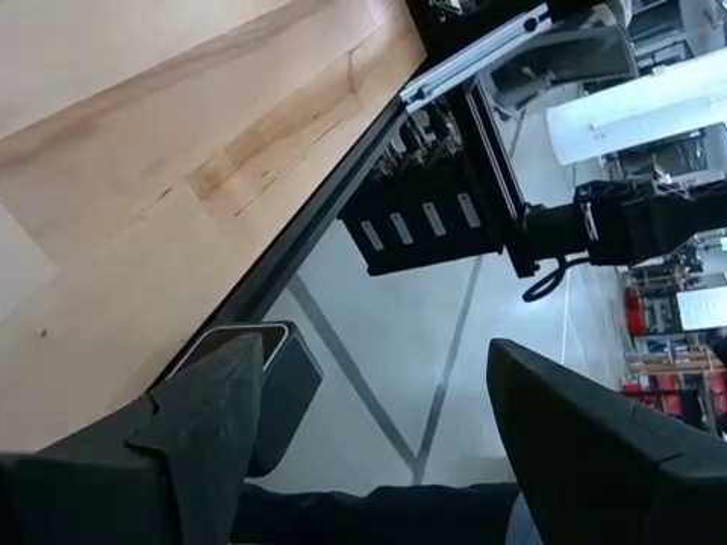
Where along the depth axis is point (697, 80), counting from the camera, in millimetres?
4582 mm

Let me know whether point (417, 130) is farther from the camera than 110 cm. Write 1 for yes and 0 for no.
0

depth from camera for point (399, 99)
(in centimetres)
41.5 cm

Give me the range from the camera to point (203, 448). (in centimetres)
7.2 cm

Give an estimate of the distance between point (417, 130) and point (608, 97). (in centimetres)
522.7 cm

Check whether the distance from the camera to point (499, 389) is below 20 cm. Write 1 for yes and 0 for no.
1

